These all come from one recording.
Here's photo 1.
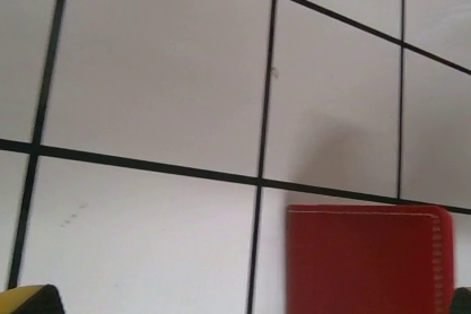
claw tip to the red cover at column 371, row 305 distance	0.10 m
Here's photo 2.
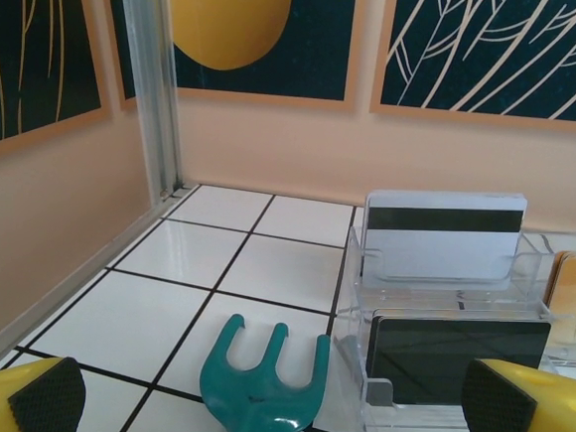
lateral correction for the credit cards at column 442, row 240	Right
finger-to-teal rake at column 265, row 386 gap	0.14 m
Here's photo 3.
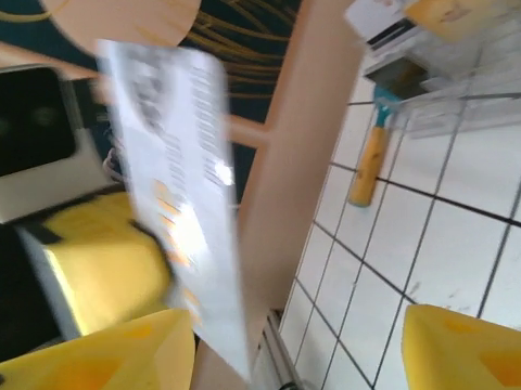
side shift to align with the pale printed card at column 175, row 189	0.03 m left
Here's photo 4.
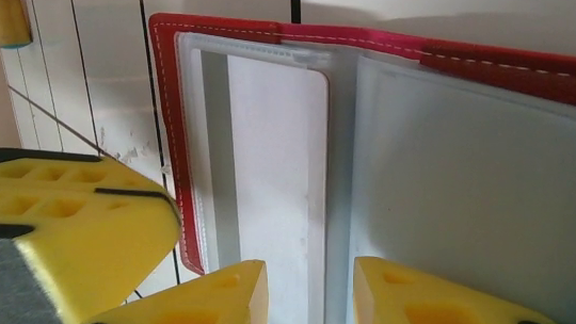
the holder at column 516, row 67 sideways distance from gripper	0.04 m right
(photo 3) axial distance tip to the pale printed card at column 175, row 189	0.03 m
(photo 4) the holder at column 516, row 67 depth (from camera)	0.07 m
